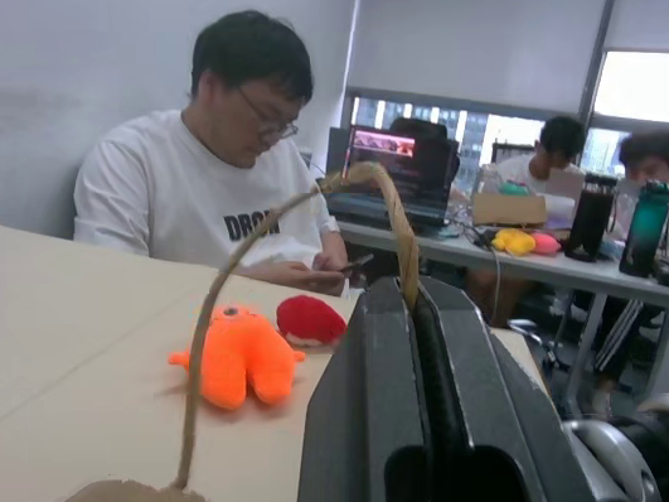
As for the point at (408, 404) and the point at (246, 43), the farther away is the point at (246, 43).
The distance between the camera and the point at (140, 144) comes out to 85 centimeters.
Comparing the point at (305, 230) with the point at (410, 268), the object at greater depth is the point at (305, 230).
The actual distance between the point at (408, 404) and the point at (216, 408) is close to 32 centimeters.
